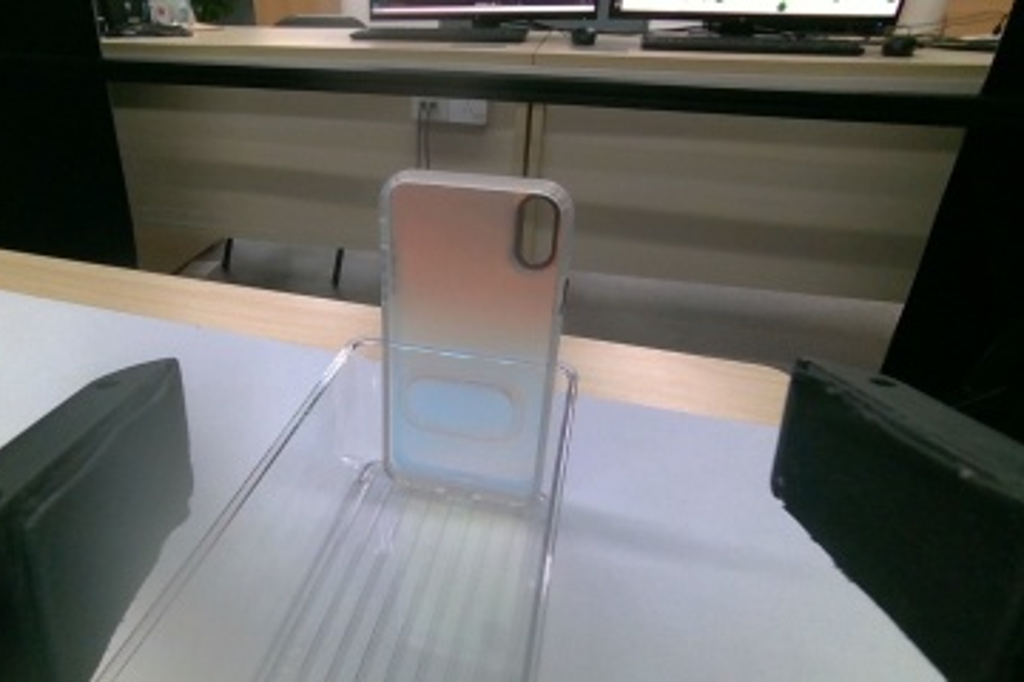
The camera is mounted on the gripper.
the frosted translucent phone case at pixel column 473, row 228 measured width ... 2.8 in
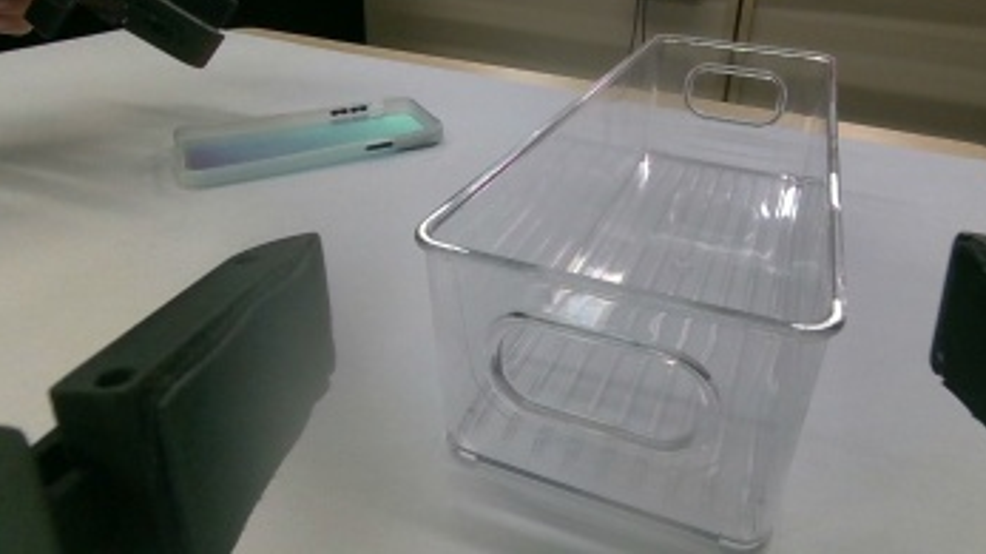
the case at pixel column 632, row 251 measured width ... 4.0 in
